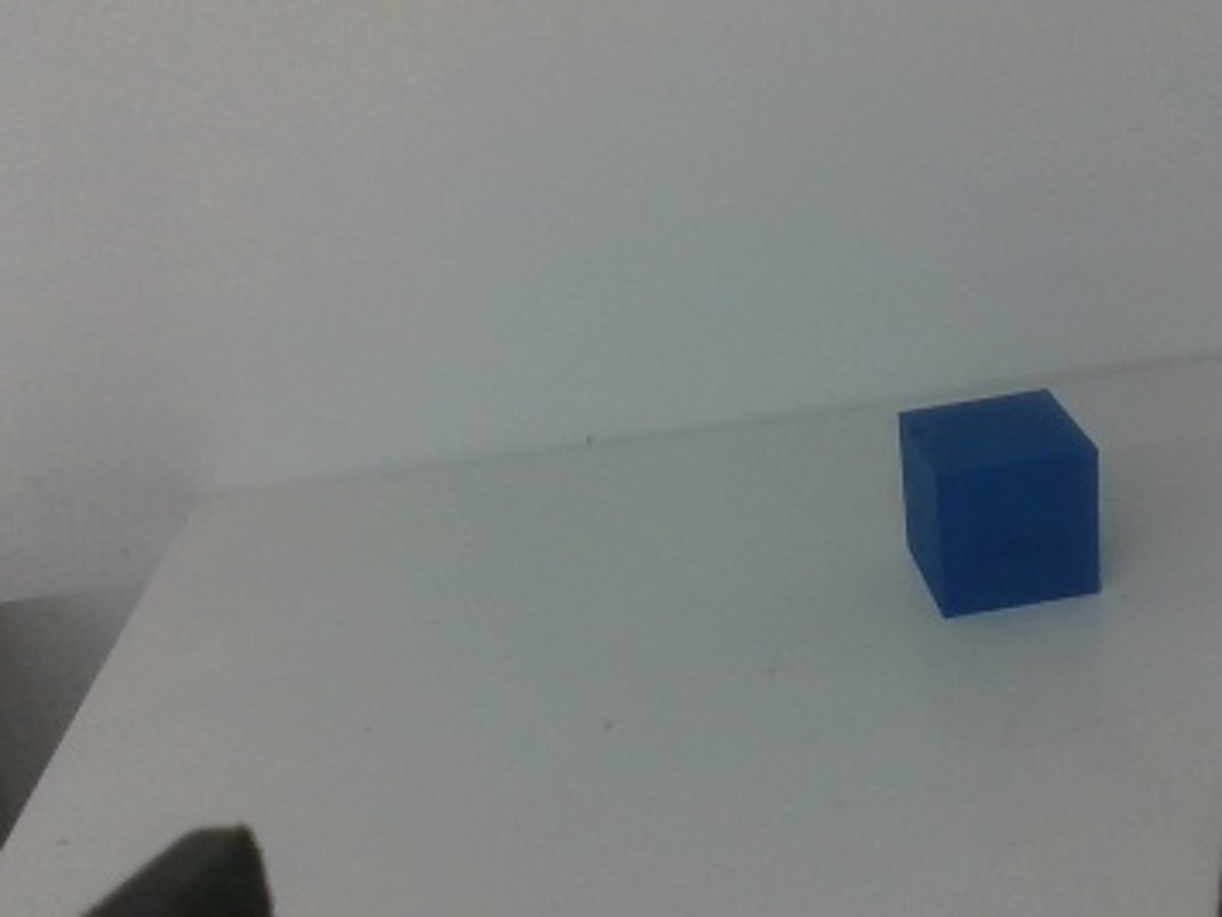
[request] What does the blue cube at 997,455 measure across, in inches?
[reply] 2.4 in
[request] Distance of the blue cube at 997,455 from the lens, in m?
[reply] 0.472 m
